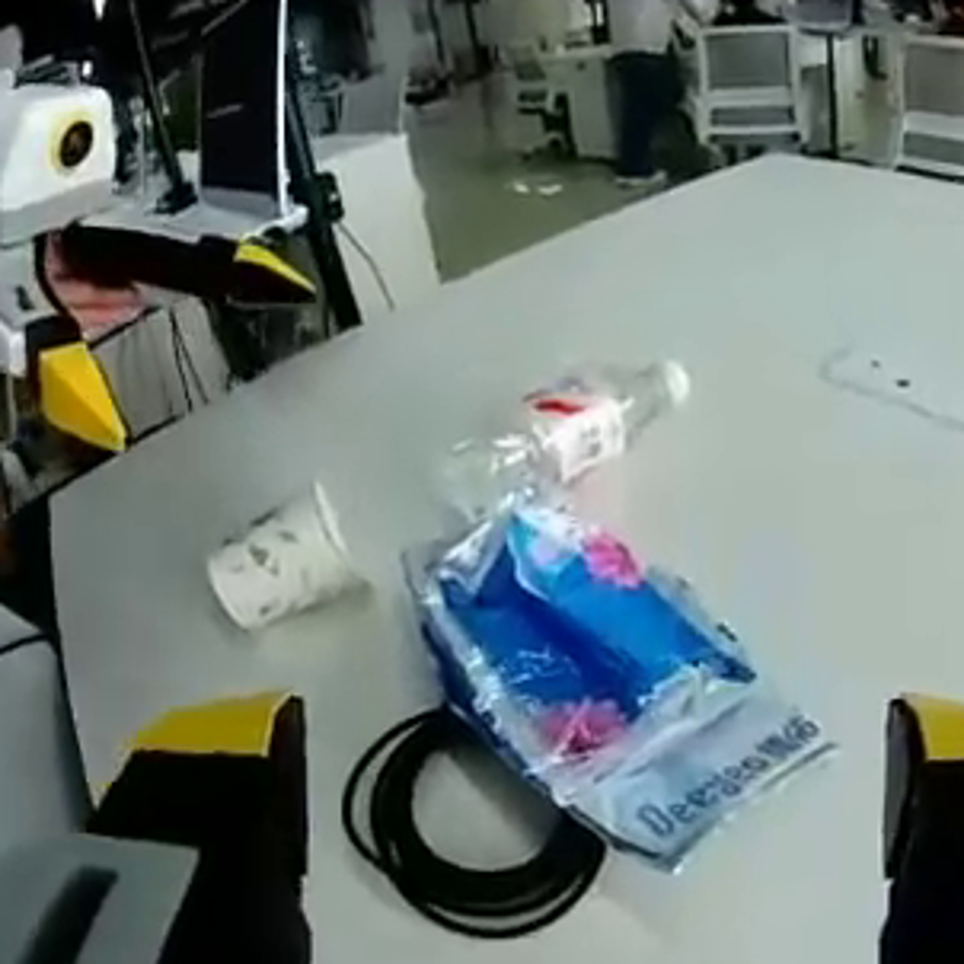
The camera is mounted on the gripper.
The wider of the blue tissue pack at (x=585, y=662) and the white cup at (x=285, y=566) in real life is the blue tissue pack.
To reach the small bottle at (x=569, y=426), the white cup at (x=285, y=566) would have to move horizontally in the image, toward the right.
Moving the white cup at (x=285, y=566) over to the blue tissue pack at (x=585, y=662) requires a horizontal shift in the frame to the right.
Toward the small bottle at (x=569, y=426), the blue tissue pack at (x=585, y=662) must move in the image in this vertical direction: up.
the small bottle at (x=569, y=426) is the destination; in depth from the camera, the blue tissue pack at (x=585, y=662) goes farther
